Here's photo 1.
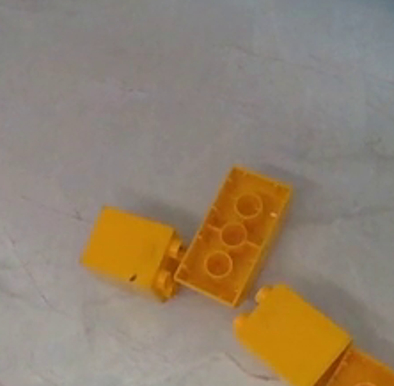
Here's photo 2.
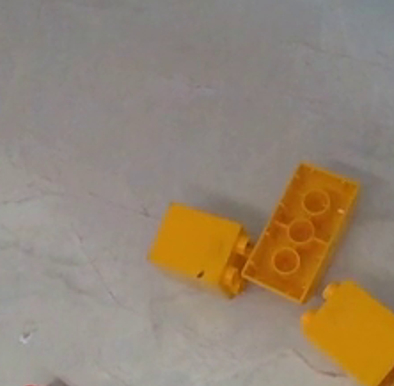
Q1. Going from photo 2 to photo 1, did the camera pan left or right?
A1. Right.

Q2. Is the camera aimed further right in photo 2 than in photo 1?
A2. No.

